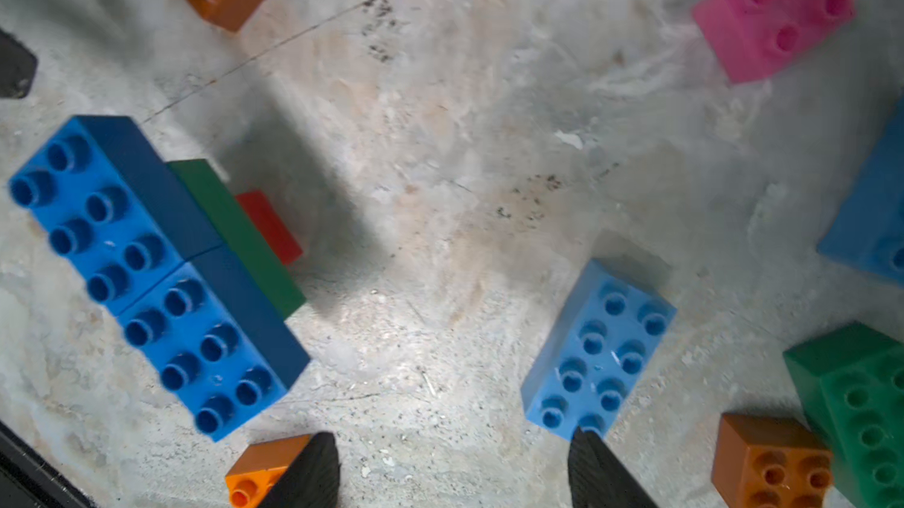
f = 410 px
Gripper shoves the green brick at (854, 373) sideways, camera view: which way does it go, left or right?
right

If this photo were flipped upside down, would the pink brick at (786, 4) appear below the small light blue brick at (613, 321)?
yes

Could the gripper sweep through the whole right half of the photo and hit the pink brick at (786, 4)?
yes

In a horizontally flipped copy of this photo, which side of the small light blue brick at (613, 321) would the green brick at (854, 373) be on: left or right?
left

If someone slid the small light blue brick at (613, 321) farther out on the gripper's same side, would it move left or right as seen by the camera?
right

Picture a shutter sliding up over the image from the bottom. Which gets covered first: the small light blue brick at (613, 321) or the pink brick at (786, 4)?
the small light blue brick

